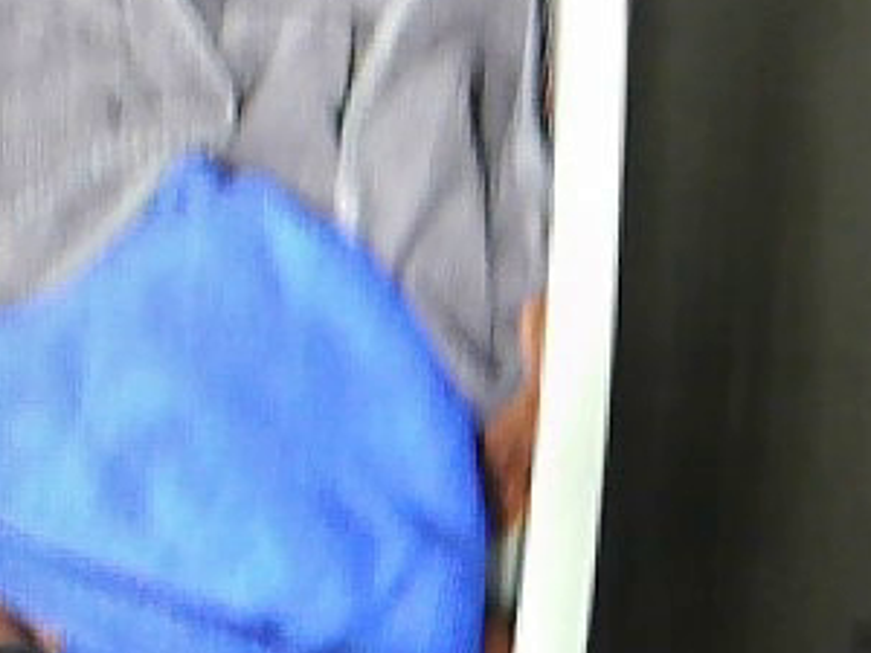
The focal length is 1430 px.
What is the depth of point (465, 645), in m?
0.328
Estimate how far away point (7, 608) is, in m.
0.341
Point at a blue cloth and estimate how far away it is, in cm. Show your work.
Position in the image: (195, 457)
Edge pixels: (62, 649), (448, 380)
Span in the image = sqrt((448 - 62)^2 + (649 - 380)^2) = 470 px
Actual span: about 10.9 cm
Distance = focal length * actual span / span in the image = 1430 * 10.9 / 470 = 33.2 cm
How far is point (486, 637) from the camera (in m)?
0.341
